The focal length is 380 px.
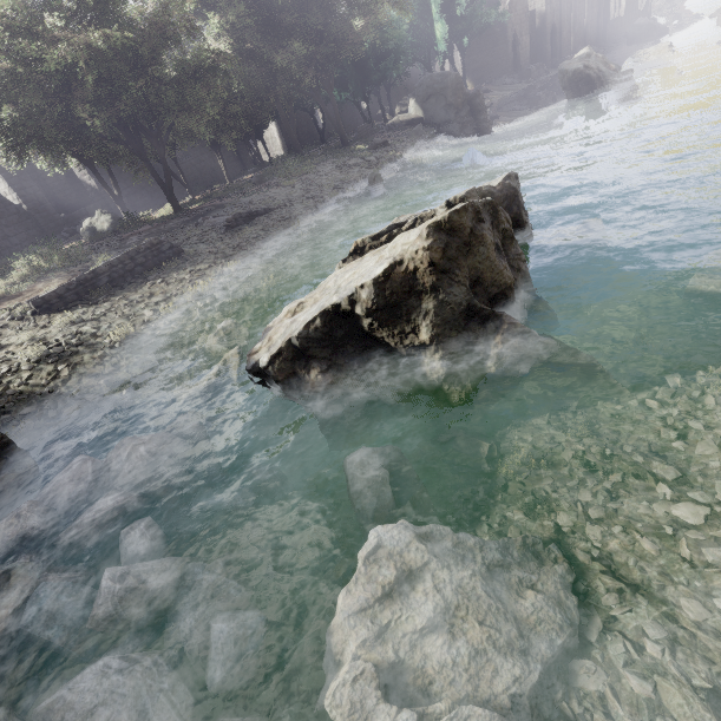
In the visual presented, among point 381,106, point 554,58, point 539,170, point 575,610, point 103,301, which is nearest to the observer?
point 575,610

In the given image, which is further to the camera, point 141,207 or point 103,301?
point 141,207

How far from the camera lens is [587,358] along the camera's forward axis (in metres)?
4.43

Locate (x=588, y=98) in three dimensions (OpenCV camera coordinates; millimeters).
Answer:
(12565, -14422, 21076)

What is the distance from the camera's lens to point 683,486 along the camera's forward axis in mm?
3464

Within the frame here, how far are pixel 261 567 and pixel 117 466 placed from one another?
2.25 metres

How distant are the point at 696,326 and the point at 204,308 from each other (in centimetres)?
900

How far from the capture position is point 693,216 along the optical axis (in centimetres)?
792

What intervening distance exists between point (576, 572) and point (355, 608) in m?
1.88

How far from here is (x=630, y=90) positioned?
21001 millimetres

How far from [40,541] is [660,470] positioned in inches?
258

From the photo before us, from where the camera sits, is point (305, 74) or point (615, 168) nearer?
point (615, 168)

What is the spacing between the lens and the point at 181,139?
76.7 ft

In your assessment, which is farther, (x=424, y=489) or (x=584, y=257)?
(x=584, y=257)

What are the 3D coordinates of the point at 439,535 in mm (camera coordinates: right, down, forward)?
(674, 1491, 3189)

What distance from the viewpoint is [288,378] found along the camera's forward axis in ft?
14.4

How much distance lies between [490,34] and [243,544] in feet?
198

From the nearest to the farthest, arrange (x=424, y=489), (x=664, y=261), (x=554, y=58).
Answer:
(x=424, y=489) → (x=664, y=261) → (x=554, y=58)

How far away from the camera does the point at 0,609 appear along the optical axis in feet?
10.6

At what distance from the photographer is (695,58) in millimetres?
29641

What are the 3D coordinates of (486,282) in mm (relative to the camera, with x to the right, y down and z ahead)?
(1420, -870, 4260)

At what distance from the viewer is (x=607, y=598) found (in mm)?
2958

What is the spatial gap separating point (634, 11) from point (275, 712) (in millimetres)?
111632
